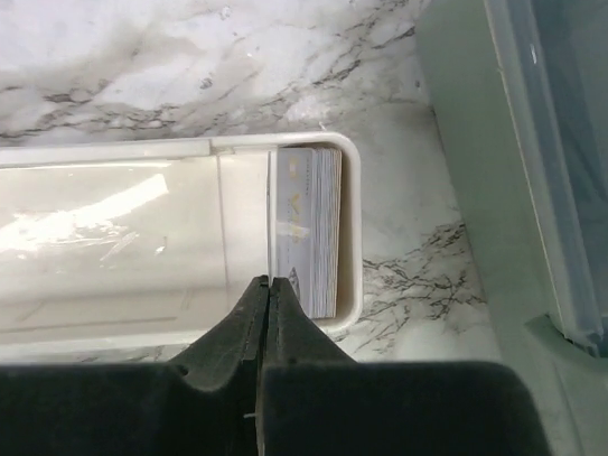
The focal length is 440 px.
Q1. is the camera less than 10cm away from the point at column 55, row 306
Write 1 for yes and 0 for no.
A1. 0

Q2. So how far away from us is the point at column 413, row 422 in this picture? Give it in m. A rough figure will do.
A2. 0.03m

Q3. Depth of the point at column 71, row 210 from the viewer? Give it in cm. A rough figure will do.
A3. 25cm

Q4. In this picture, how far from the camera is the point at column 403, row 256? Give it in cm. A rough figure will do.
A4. 28cm

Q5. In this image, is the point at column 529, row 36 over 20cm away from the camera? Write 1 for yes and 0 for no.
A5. 0

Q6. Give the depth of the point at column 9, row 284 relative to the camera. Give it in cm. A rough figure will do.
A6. 25cm

